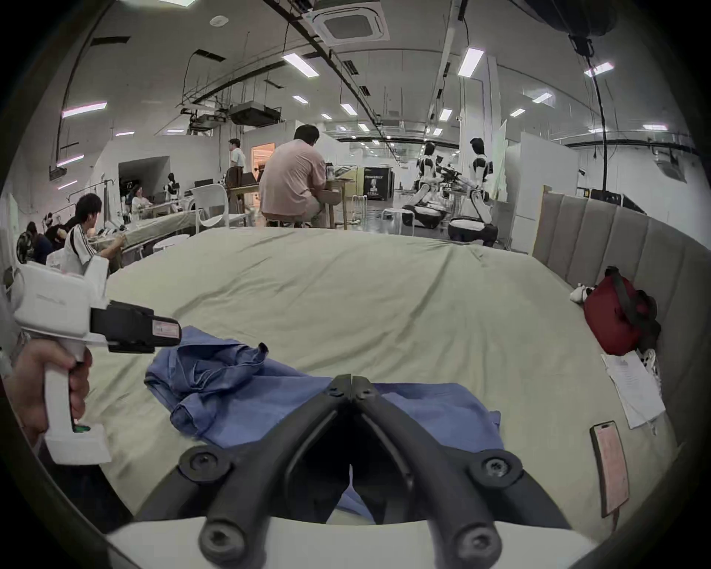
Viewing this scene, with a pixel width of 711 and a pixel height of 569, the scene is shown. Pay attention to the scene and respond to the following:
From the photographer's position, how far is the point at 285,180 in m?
1.33

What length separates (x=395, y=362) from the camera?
29.1 cm

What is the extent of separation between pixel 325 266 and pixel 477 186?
8.650 ft

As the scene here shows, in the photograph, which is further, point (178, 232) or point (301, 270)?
point (178, 232)

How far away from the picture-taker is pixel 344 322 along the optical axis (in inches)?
14.70

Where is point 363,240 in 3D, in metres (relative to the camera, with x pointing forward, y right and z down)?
(0.859, 0.034, -0.181)

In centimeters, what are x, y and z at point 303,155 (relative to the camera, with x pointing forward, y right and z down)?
(134.2, -38.2, -96.0)

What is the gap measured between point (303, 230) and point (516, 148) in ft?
10.67

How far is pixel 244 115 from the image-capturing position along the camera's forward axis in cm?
440.9

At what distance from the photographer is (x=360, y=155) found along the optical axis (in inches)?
274.43

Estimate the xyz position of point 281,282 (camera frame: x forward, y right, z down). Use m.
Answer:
(0.503, -0.183, -0.005)

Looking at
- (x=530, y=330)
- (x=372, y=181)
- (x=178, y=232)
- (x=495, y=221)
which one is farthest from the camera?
(x=372, y=181)

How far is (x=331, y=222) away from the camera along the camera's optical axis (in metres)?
2.02

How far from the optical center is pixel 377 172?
21.931ft

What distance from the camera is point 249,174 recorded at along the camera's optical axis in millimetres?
2117

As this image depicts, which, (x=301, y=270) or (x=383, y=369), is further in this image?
(x=301, y=270)

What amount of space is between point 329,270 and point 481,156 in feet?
9.36

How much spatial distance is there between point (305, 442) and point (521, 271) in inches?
34.08

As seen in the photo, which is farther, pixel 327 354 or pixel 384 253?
pixel 384 253

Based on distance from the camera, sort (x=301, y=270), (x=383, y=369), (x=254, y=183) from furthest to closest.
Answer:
(x=254, y=183) > (x=301, y=270) > (x=383, y=369)

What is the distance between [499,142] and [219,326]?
4.26 m

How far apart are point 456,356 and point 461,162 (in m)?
5.83

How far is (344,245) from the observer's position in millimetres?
794
